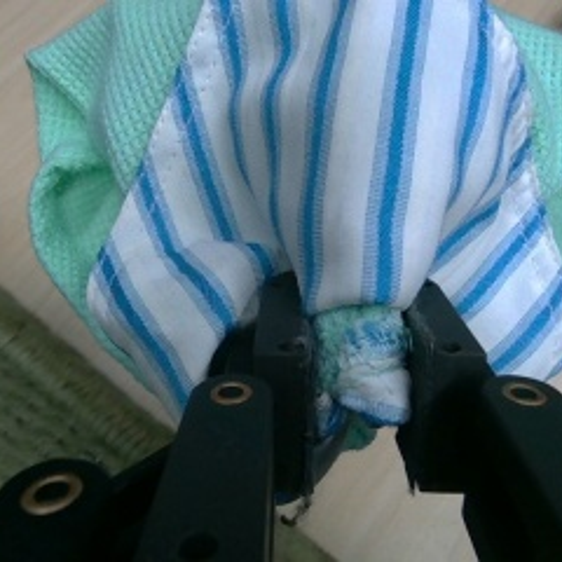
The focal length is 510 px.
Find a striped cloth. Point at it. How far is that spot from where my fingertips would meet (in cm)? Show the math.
Where the fingertips would meet: pixel (345, 314), depth ≈ 11.4 cm
Striped cloth: pixel (333, 169), depth ≈ 8.1 cm
Forward = object depth − fingertip depth = 8.1 − 11.4 = -3.3 cm
Right of the fingertips ≈ -0.5 cm
Down from the fingertips ≈ -2.5 cm
Distance = √(forward² + right² + down²) = √((-3.3)² + (-0.5)² + (-2.5)²) = 4.2 cm
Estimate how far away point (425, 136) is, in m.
0.080
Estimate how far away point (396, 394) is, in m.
0.082
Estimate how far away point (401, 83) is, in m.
0.079
